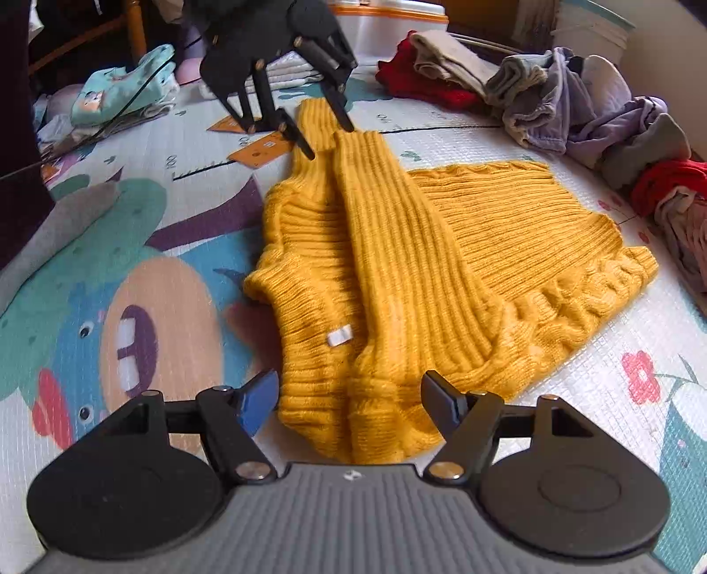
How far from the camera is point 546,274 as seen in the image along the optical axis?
252 mm

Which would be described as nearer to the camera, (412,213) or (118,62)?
(412,213)

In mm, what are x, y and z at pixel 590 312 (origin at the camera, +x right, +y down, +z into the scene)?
(196, 9, 217)

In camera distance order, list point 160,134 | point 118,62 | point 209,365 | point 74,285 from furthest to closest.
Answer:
1. point 118,62
2. point 160,134
3. point 74,285
4. point 209,365

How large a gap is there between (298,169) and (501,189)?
0.219 metres

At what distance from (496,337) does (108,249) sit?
346 millimetres

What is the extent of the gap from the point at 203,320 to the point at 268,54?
220 millimetres

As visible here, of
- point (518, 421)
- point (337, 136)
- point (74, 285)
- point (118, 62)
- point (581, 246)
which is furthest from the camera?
point (118, 62)

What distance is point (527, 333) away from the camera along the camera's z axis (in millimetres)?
196

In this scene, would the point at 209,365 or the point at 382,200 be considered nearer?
the point at 209,365

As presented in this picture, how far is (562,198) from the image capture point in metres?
0.331

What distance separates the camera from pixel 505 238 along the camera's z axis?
276mm

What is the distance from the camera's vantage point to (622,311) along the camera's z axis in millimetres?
251

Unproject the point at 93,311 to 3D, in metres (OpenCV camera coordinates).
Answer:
(-0.218, 0.008, 0.221)

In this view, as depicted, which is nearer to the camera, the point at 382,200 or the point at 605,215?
the point at 382,200

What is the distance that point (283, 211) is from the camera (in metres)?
0.258

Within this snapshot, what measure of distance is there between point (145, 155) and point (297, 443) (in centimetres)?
43.7

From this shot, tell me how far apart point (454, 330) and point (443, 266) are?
4.7 cm

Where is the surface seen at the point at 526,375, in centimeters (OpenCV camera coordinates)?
(10.8, 4.5, 17.9)

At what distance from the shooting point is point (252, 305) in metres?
0.233

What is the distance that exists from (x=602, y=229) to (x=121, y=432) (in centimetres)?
44.0

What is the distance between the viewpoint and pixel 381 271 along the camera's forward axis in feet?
0.701

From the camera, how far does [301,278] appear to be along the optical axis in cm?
21.9
